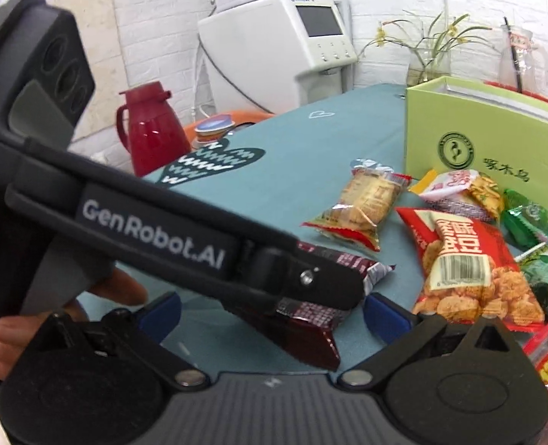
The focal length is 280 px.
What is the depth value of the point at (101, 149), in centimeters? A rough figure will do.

81 centimeters

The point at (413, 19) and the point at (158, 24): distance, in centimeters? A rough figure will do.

82 centimeters

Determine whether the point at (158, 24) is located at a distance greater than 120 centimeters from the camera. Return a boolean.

false

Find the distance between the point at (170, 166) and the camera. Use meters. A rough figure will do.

0.38 meters

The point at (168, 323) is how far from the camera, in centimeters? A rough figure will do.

11 centimeters

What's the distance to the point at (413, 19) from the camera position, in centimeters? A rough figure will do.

54 centimeters

